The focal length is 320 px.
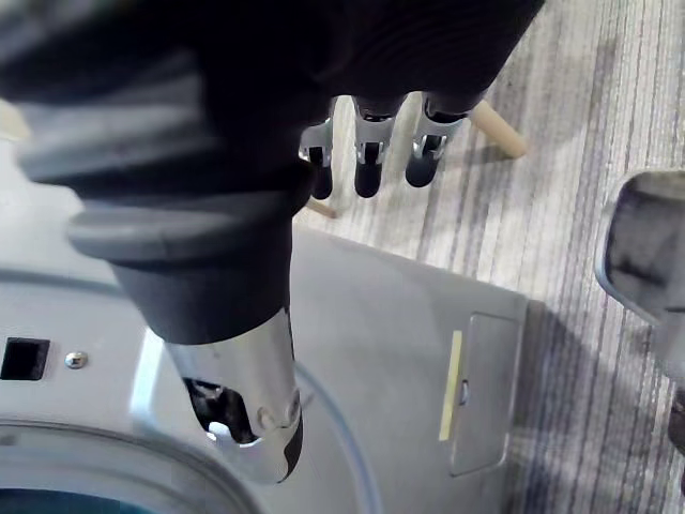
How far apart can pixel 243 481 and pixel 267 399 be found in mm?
133

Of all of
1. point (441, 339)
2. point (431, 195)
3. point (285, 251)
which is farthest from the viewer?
point (431, 195)

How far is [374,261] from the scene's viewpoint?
0.233m

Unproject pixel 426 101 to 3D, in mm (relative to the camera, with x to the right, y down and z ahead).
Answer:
(35, -63, 121)

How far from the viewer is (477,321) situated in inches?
12.16

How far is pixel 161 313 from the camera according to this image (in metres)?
0.064

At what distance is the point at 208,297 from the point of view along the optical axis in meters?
0.062

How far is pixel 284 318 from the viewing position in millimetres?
77

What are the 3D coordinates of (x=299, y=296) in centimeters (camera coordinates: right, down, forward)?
(-2.0, 1.6, 19.5)

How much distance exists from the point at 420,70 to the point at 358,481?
243 millimetres

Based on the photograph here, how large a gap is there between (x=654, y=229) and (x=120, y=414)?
26.8cm

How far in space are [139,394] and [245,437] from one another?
9.6cm

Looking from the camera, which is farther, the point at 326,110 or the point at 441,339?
the point at 441,339

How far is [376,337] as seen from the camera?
0.232 meters

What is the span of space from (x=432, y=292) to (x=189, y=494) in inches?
8.36

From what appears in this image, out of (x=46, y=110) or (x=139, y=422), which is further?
(x=139, y=422)

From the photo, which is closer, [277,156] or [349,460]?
[277,156]

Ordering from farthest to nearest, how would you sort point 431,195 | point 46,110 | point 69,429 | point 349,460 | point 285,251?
point 431,195 → point 349,460 → point 69,429 → point 285,251 → point 46,110

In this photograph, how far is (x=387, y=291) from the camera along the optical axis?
9.48 inches

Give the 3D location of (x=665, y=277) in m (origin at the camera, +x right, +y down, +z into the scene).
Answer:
(0.160, 0.004, 0.153)

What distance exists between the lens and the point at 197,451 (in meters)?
0.164

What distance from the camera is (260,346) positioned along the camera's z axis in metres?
0.073

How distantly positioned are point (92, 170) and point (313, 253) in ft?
0.505
